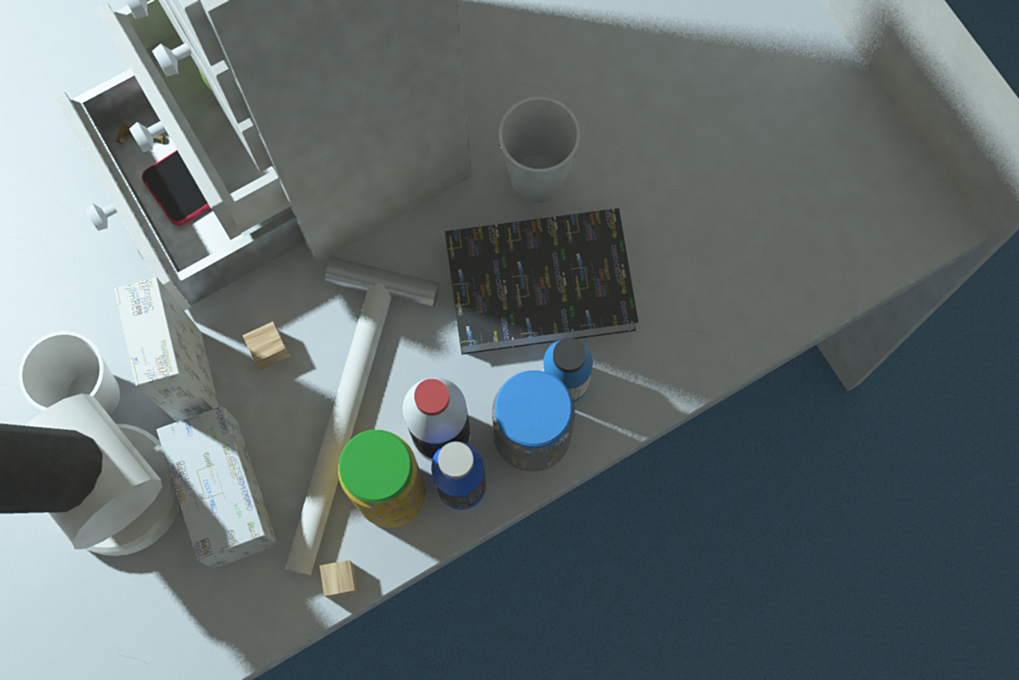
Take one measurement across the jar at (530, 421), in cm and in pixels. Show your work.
Physical size ~ 7.2 cm
Endpoints: (492, 421), (574, 421)
Apparent size = 574 - 492 = 82 px
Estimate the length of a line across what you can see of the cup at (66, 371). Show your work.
Physical size ~ 8.4 cm
Endpoints: (19, 367), (112, 375)
Apparent size = sqrt((112 - 19)**2 + (375 - 367)**2) = 93 px
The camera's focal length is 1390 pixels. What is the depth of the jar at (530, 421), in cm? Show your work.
Distance from the camera = focal length * physical size / apparent size = 1390 * 7.2 / 82 = 122.0 cm
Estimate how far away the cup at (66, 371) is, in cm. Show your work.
Distance from the camera = focal length * physical size / apparent size = 1390 * 8.4 / 93 = 125.5 cm
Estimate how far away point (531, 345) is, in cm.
136.8
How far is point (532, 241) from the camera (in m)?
1.36
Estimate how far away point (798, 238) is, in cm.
139.6
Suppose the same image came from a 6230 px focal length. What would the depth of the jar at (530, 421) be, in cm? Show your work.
Distance from the camera = focal length * physical size / apparent size = 6230 * 7.2 / 82 = 547.0 cm
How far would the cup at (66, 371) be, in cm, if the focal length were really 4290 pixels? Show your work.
Distance from the camera = focal length * physical size / apparent size = 4290 * 8.4 / 93 = 387.5 cm
